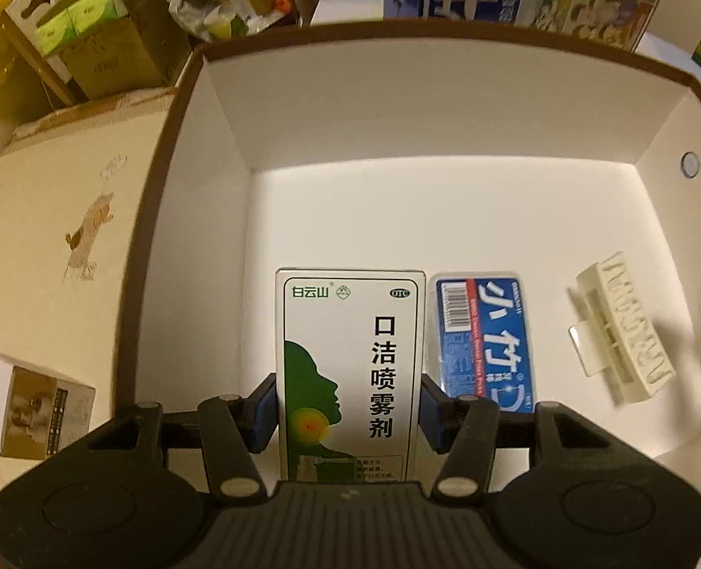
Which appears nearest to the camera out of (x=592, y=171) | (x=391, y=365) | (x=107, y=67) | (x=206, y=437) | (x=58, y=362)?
(x=206, y=437)

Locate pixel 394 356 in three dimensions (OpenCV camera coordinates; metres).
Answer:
(0.016, 0.026, 0.130)

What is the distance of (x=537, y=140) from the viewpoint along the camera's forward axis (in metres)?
0.24

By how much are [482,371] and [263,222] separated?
0.17 metres

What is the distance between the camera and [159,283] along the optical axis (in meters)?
0.13

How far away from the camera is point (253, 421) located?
0.11m

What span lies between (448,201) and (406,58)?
0.10 m

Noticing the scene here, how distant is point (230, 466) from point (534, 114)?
0.26 metres

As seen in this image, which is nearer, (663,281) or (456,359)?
(456,359)

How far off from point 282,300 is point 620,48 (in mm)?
250

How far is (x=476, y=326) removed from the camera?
18.2 cm

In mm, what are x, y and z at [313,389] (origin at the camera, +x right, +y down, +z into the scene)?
(-13, 38, 129)

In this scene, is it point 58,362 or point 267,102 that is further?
point 58,362

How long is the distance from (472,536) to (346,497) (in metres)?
0.02

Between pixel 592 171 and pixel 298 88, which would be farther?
pixel 592 171

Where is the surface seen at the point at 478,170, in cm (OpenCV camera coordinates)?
(9.5, -8.5, 25.6)

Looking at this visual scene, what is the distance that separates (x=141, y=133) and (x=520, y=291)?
0.85m

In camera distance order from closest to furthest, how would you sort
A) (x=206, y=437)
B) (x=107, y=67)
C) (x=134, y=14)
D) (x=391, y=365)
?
(x=206, y=437), (x=391, y=365), (x=134, y=14), (x=107, y=67)

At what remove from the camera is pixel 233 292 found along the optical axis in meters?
0.21

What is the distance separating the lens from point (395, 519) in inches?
2.00

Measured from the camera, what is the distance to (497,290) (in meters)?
0.19

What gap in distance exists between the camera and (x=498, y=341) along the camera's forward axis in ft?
0.58

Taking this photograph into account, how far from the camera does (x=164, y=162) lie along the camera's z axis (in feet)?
0.45
